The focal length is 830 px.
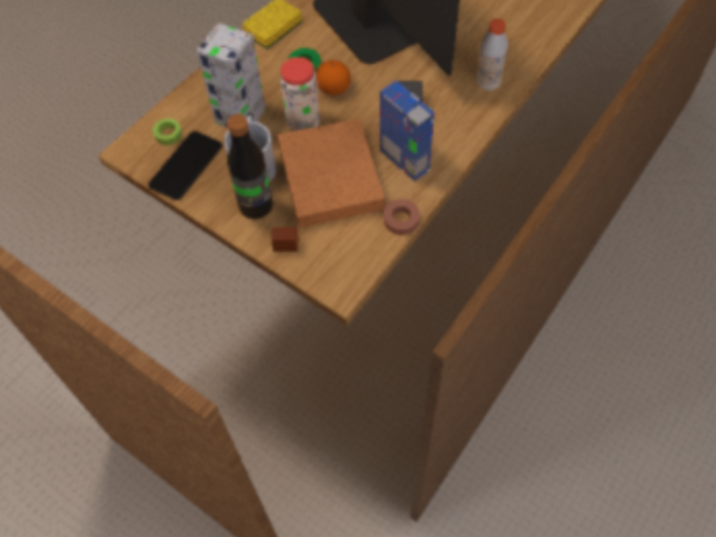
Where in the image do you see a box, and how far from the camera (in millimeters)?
[405,131], 1374 millimeters

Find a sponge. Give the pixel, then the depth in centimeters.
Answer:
(273, 21), 162.6 centimeters

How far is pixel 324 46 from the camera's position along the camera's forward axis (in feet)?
5.354

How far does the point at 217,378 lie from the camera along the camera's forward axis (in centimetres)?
227.3

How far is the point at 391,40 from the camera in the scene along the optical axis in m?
1.624

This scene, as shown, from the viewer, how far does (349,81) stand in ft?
5.058

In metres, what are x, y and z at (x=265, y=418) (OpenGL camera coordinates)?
(-0.238, -0.381, -2.218)

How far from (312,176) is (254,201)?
0.113 m

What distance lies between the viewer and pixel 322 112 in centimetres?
155.0

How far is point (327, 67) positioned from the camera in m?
1.524

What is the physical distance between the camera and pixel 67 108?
2.731 metres

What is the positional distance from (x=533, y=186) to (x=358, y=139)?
1206 mm

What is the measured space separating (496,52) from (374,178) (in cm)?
33.2

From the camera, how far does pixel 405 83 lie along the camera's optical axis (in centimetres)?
152.3

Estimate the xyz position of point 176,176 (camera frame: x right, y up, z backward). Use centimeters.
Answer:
(-31.9, 16.6, -147.6)
